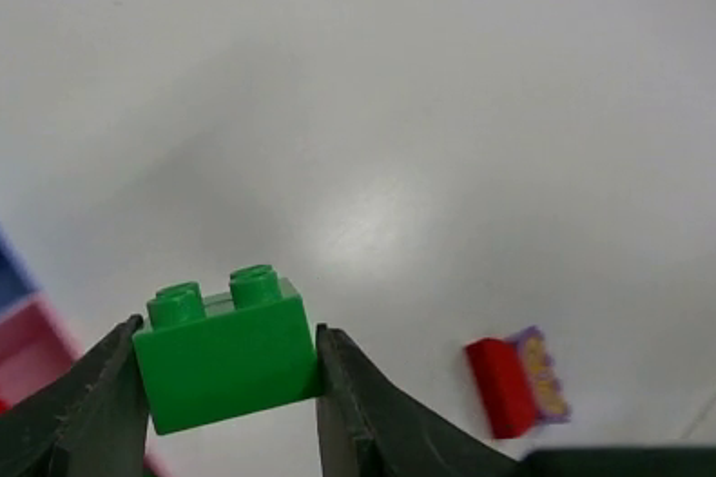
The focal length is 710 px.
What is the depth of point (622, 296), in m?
0.500
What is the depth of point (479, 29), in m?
0.554
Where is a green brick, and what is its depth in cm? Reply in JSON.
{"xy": [232, 354], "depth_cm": 13.3}
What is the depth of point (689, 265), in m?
0.515
